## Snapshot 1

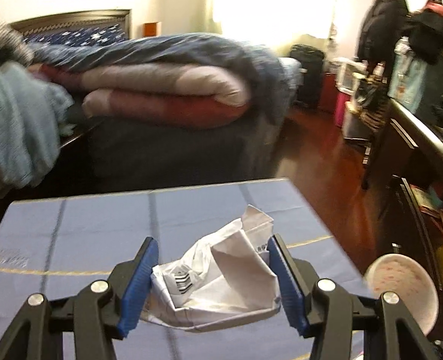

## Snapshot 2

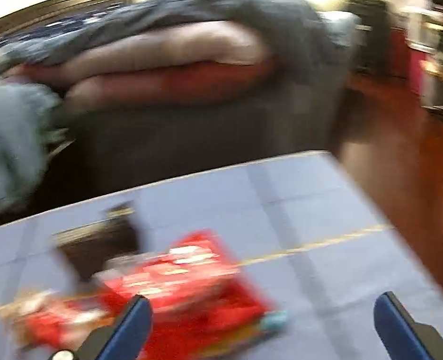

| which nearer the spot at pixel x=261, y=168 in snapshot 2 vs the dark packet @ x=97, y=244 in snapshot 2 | the dark packet @ x=97, y=244 in snapshot 2 |
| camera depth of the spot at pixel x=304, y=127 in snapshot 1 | 211.2 cm |
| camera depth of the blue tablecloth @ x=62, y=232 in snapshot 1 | 29.3 cm |
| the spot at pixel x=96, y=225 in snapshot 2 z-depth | 25.4 cm |
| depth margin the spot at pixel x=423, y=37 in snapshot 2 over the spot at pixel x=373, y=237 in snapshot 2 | 138.8 cm |
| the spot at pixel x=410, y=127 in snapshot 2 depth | 149.8 cm |
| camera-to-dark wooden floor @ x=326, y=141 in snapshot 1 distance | 191.1 cm |
